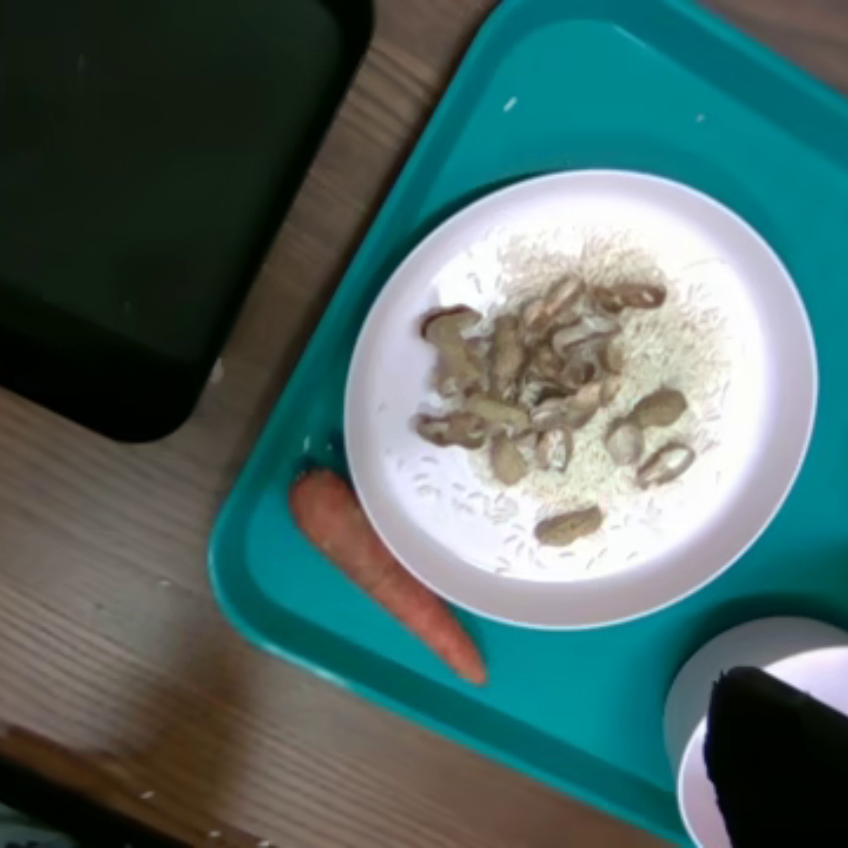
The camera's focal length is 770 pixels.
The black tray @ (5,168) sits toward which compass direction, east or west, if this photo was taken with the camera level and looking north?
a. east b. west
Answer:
b. west
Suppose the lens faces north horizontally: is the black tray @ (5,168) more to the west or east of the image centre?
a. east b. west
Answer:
b. west
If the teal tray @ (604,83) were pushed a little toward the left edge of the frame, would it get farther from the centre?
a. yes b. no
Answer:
b. no
